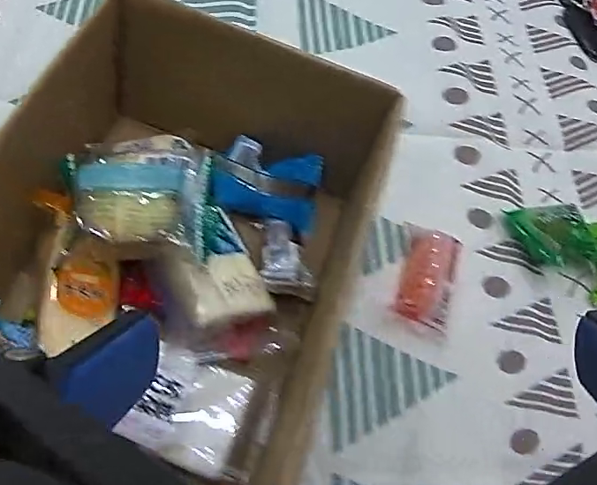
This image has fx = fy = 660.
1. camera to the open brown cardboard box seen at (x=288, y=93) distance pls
0.318 meters
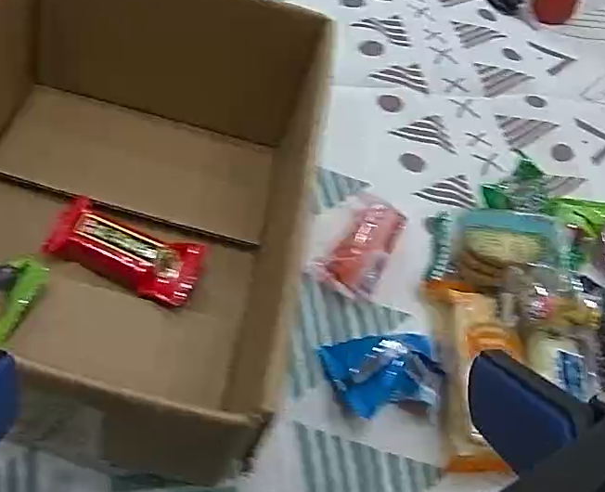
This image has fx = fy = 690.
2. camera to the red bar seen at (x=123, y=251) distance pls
0.307 meters
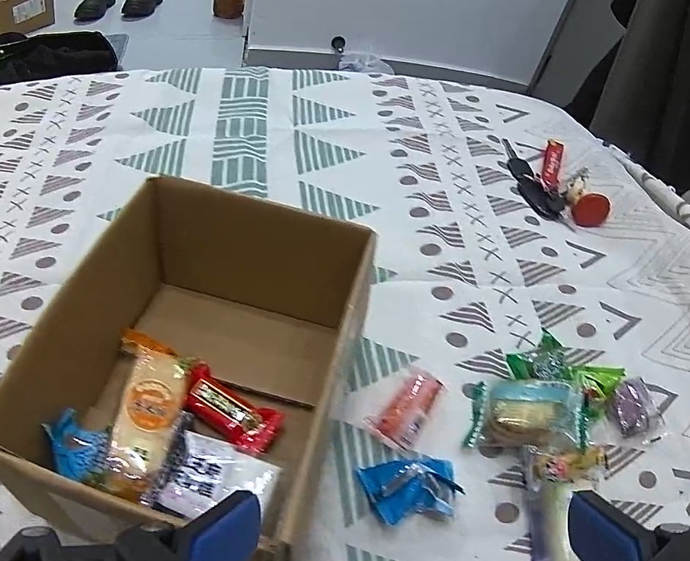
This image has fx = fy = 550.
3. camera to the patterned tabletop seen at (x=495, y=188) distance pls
0.550 meters
